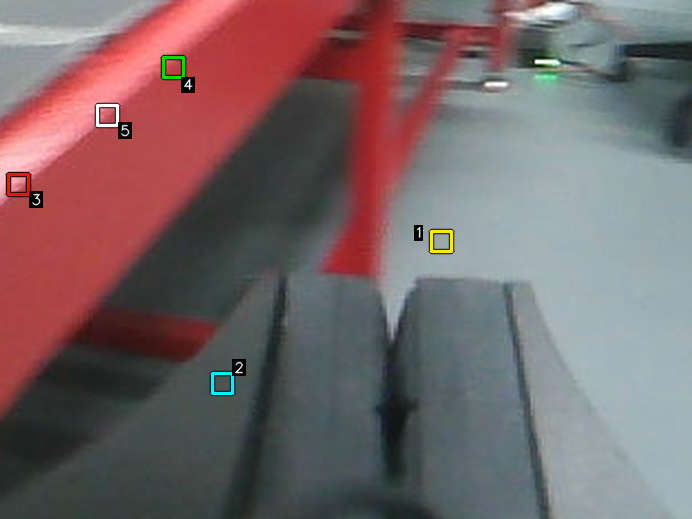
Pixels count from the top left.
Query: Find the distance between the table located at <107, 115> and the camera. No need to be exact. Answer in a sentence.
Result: The camera sees the table located at <107, 115> at a depth of 0.49 m.
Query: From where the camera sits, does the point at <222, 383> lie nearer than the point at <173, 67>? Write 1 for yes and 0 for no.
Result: 1
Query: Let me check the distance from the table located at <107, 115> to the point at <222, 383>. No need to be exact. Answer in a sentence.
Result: Measured point to point, the table located at <107, 115> and the point at <222, 383> are 0.41 m apart.
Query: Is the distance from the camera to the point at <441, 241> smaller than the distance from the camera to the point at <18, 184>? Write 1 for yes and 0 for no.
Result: 0
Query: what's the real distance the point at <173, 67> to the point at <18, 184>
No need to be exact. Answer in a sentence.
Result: The vector from the point at <173, 67> to the point at <18, 184> has a length of 0.16 m.
